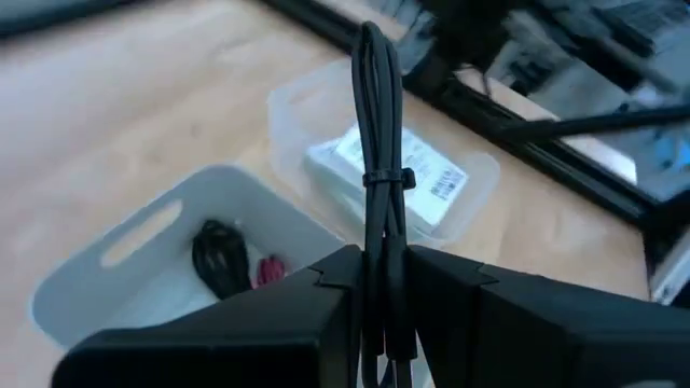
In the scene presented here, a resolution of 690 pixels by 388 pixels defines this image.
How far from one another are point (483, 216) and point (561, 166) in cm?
19.3

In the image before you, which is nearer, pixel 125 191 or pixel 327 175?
pixel 125 191

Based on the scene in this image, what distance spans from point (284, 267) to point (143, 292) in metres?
0.11

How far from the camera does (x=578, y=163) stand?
0.55m

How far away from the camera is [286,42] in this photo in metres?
0.57

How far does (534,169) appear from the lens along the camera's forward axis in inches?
21.80

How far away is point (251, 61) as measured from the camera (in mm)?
505

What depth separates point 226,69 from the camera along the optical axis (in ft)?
1.56

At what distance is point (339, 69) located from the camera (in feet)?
1.84

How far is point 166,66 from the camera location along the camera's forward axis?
1.460ft

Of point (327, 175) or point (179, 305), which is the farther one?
point (327, 175)

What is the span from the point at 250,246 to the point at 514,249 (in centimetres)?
31.7

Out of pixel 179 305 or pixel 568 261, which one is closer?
pixel 179 305

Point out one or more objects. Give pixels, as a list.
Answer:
- bundled black cable (380, 162)

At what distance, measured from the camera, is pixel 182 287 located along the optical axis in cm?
28.5

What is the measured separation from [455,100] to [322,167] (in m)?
0.27

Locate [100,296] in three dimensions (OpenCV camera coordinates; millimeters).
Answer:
(-177, 71, 248)

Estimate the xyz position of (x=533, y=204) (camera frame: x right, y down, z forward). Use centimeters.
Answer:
(26.7, 0.9, 50.0)
